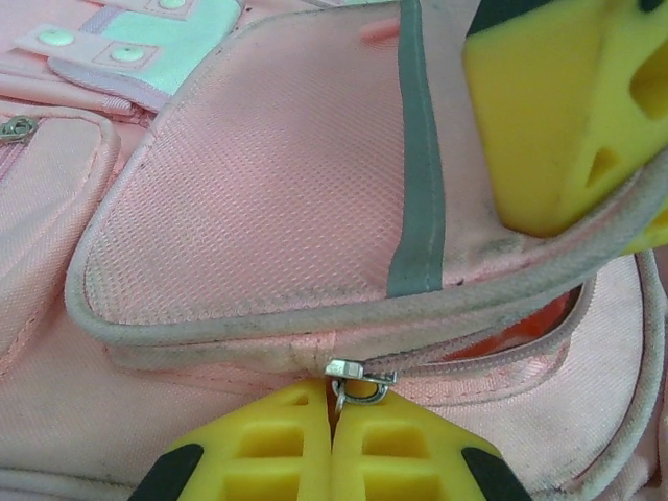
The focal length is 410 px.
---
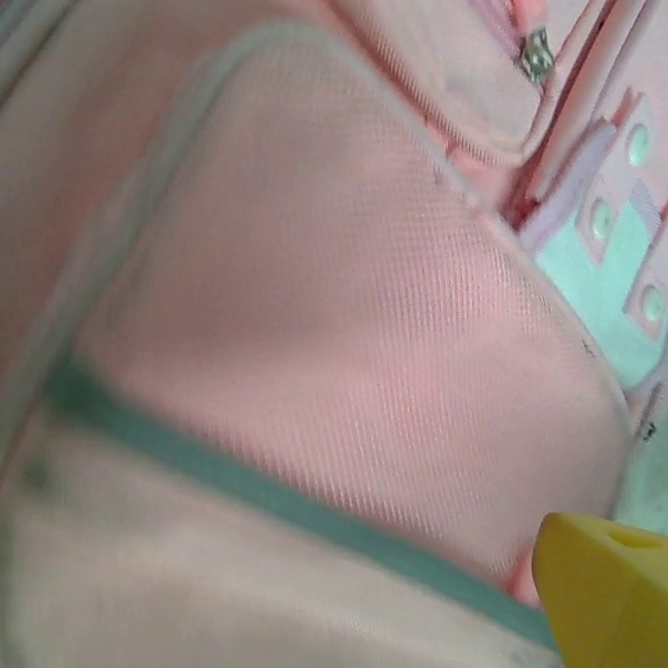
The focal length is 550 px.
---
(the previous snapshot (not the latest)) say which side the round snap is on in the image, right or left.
left
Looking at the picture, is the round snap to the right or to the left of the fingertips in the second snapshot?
right
